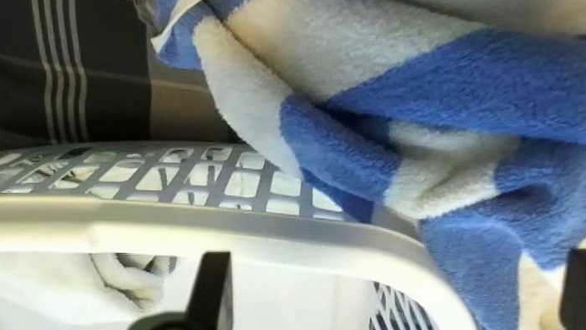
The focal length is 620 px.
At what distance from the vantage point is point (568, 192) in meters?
0.292

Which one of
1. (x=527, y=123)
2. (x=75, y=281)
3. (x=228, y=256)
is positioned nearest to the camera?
(x=228, y=256)

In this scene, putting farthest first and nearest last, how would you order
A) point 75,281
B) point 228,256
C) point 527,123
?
point 75,281, point 527,123, point 228,256

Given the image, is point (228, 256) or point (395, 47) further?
point (395, 47)

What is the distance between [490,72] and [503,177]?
0.053 metres

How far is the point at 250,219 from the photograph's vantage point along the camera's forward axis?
35.7cm

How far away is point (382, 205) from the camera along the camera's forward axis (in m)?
0.347

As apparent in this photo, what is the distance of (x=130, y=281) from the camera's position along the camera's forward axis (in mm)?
549

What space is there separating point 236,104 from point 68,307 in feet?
0.968

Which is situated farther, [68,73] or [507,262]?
[68,73]

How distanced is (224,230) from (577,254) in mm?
226

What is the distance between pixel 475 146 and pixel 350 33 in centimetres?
8.5

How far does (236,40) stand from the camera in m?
0.364

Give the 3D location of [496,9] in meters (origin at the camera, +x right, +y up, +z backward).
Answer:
(0.095, 0.073, -0.296)

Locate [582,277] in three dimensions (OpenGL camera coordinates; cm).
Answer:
(7.0, -2.7, -15.0)

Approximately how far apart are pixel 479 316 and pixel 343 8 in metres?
0.192

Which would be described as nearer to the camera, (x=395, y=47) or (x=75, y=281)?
(x=395, y=47)

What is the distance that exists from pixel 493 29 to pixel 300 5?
0.100m

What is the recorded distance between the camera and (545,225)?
30.4 cm

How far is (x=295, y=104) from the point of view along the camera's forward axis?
345mm

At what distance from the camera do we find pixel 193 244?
0.353 m

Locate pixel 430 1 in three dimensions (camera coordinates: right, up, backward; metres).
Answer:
(0.066, 0.079, -0.302)

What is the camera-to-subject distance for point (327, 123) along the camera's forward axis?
34.1cm
